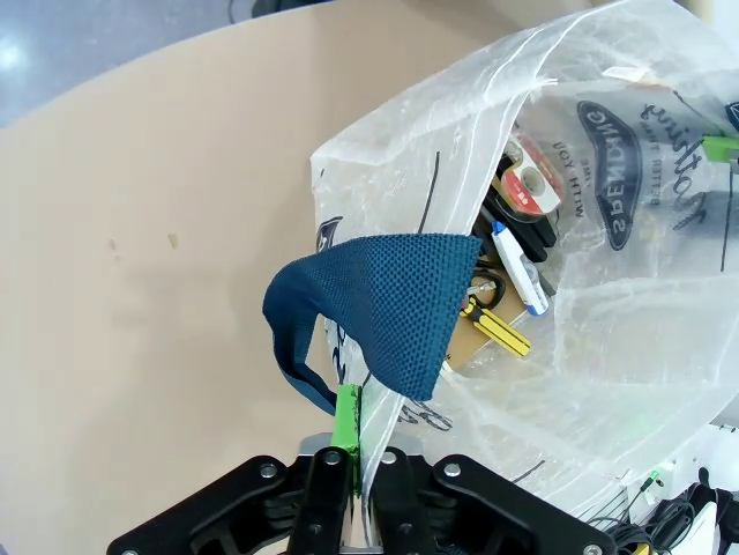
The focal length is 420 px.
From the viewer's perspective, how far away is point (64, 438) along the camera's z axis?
24.4 cm

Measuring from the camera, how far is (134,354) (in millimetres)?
265

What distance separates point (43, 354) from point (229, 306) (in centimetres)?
15.5

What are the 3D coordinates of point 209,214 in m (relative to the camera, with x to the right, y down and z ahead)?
(-0.121, -0.062, 0.280)

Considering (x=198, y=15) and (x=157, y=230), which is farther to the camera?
(x=198, y=15)

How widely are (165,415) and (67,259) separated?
5.42 inches

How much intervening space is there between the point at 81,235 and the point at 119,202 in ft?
0.125

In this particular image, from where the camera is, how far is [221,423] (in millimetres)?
284

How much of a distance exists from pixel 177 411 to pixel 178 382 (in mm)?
22

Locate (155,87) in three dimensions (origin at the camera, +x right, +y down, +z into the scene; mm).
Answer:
(-173, -166, 263)

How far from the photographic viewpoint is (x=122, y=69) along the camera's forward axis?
0.835 ft

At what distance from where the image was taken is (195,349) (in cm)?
27.9

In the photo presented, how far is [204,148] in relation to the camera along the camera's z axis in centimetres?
27.8

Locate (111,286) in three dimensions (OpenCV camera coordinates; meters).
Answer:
(-0.192, -0.010, 0.259)

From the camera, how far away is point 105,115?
0.252 metres

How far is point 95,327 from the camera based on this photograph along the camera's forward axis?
255 mm

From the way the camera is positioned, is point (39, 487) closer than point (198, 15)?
Yes

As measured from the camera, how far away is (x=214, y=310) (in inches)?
11.12

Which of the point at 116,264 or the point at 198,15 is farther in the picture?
the point at 198,15

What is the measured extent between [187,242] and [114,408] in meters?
0.136
